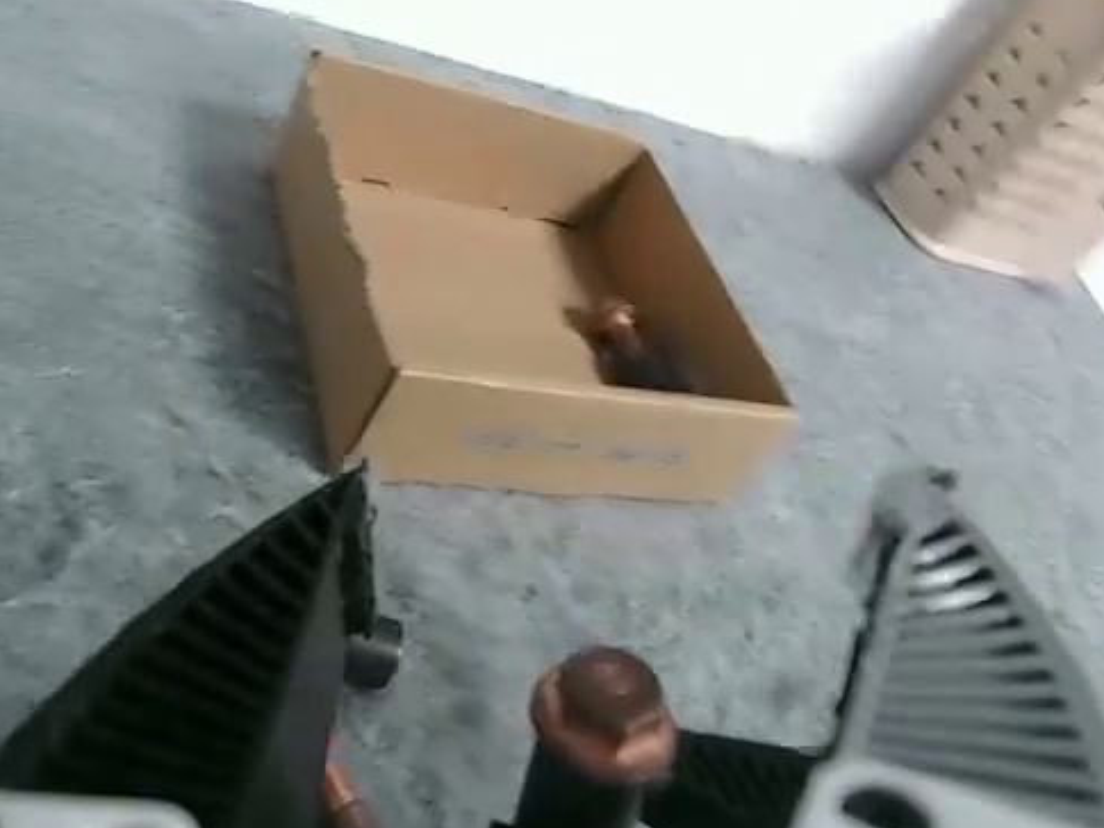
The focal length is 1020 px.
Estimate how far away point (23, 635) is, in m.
0.236
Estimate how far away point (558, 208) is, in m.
0.452
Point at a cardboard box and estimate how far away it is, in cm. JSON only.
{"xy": [549, 456], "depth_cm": 32.2}
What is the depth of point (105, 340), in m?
0.307
